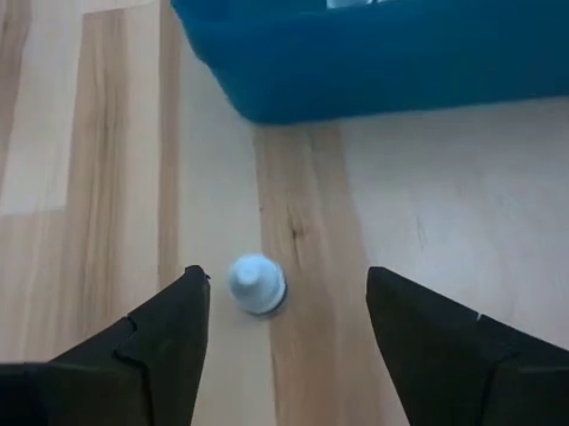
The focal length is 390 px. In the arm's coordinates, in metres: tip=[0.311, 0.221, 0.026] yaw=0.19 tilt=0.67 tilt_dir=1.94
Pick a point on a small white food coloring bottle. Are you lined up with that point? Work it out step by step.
Small white food coloring bottle: pixel (256, 285)
Where the gripper would land if lowered straight down: (291, 287)
Gap right in the image ≈ -0.009 m
Gap up in the image ≈ -0.002 m
Image right, in the arm's axes = (cos(yaw), sin(yaw)) = (cos(0.19), sin(0.19)) = (0.982, 0.189)
Image up, in the arm's axes = (-sin(yaw), cos(yaw)) = (-0.189, 0.982)
Move = gap right × image right + gap up × image up = -0.009 × (0.982, 0.189) + (-0.002) × (-0.189, 0.982) = (-0.008, -0.004) m
New position = tip + move = (0.311, 0.221) + (-0.008, -0.004) = (0.303, 0.217) m
Distance to move = √((-0.008)² + (-0.004)²) = 0.009 m
Lined up (within 0.02 m)? 0.009 < 0.02, so yes
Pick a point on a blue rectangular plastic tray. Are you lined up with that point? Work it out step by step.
Blue rectangular plastic tray: pixel (407, 59)
Where the gripper would land if lowered straight down: (291, 287)
Gap right in the image ≈ 0.040 m
Gap up in the image ≈ 0.072 m
Image right, in the arm's axes = (cos(yaw), sin(yaw)) = (cos(0.19), sin(0.19)) = (0.982, 0.189)
Image up, in the arm's axes = (-sin(yaw), cos(yaw)) = (-0.189, 0.982)
Move = gap right × image right + gap up × image up = 0.040 × (0.982, 0.189) + 0.072 × (-0.189, 0.982) = (0.026, 0.078) m
New position = tip + move = (0.311, 0.221) + (0.026, 0.078) = (0.337, 0.299) m
Distance to move = √(0.026² + 0.078²) = 0.082 m
Lined up (within 0.02 m)? 0.082 ≥ 0.02, so no
